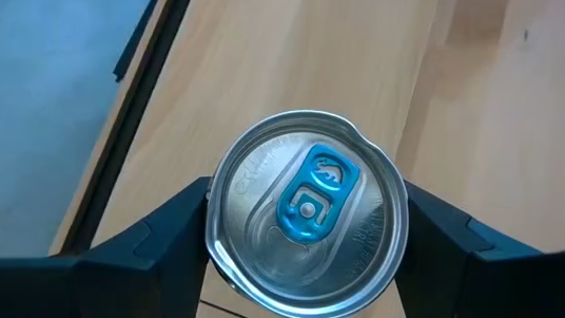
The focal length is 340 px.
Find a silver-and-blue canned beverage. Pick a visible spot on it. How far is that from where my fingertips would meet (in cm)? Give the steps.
Where the fingertips would meet: pixel (285, 191), depth ≈ 11.0 cm
Silver-and-blue canned beverage: pixel (308, 212), depth ≈ 8.5 cm
Forward = object depth - fingertip depth = 8.5 - 11.0 = -2.5 cm
Right of the fingertips ≈ 0.3 cm
Down from the fingertips ≈ 0.1 cm
Total distance = √(forward² + right² + down²) = √((-2.5)² + 0.3² + 0.1²) = 2.5 cm
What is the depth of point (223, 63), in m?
0.275
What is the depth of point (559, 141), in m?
0.302
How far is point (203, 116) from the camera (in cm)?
26.8
